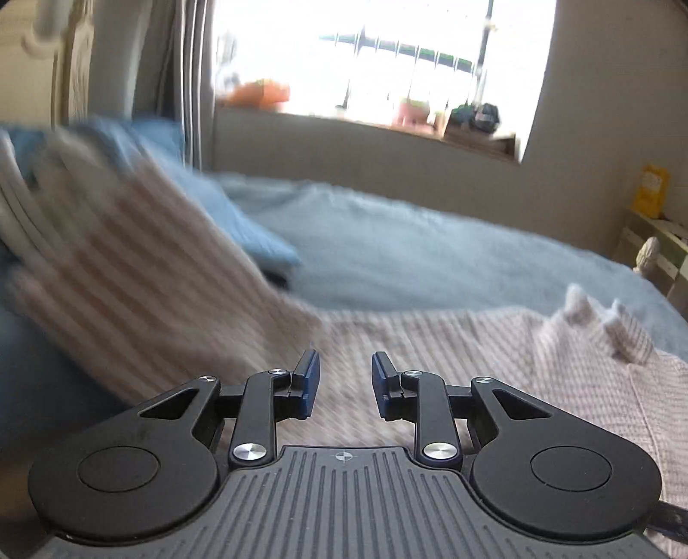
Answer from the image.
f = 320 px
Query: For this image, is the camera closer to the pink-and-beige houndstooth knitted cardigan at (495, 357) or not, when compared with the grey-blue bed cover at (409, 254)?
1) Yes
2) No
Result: 1) Yes
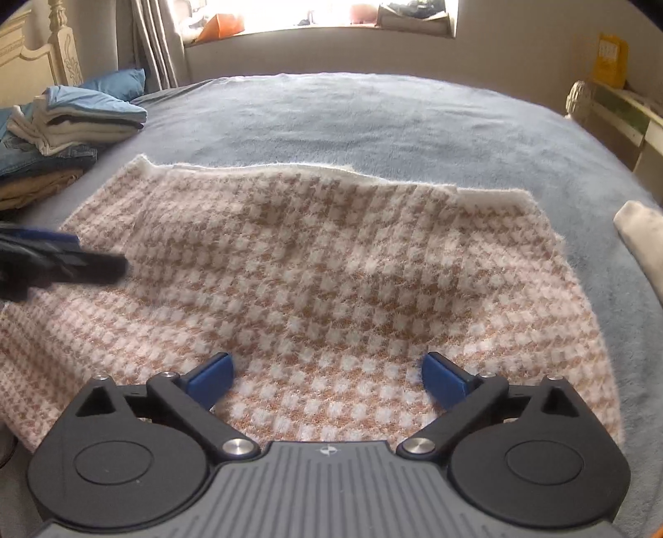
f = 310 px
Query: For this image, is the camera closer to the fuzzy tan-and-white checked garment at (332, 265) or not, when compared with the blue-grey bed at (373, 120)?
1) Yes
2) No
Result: 1) Yes
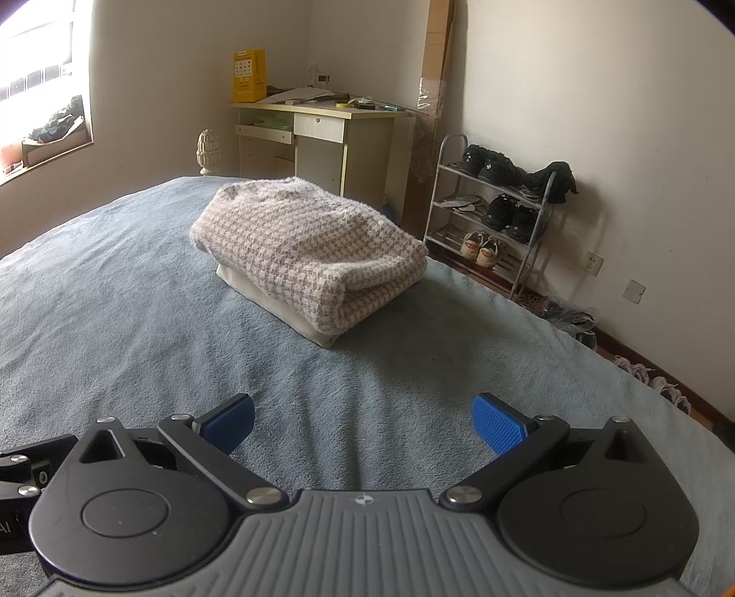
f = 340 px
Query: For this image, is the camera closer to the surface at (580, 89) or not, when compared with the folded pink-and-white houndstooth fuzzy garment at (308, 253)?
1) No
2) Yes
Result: 1) No
